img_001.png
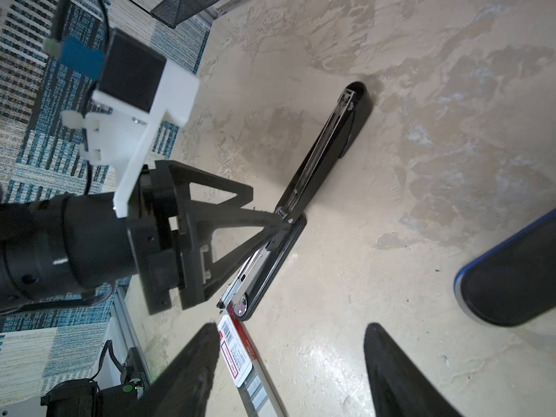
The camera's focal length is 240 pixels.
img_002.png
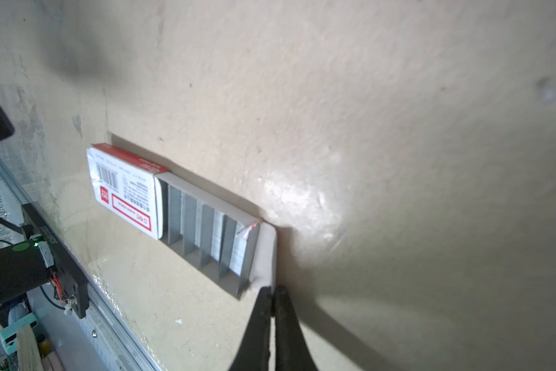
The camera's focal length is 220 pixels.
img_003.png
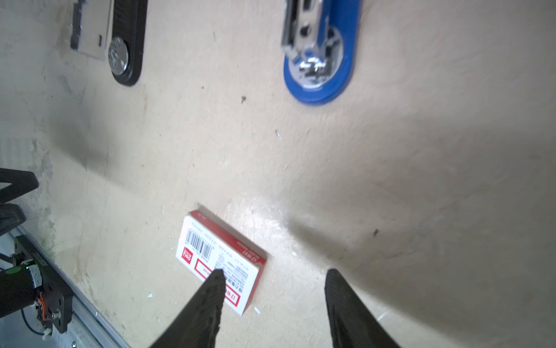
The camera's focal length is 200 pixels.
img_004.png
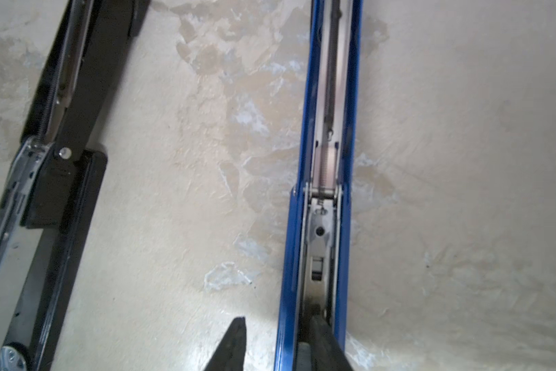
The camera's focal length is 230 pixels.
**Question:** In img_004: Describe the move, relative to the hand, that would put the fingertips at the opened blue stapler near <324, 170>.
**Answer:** 1.0 inches right, 1.8 inches up, 2.1 inches forward

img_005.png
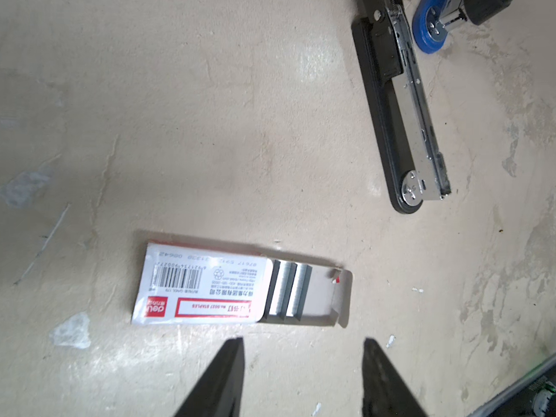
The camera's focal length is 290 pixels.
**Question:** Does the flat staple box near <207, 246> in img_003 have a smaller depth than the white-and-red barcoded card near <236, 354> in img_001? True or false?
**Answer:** true

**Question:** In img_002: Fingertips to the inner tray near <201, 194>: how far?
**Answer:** roughly 2.2 inches

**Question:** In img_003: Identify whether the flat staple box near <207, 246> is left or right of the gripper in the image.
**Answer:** left

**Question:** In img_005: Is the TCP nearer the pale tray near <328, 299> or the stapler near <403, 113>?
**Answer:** the pale tray

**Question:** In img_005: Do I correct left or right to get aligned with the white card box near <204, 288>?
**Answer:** left

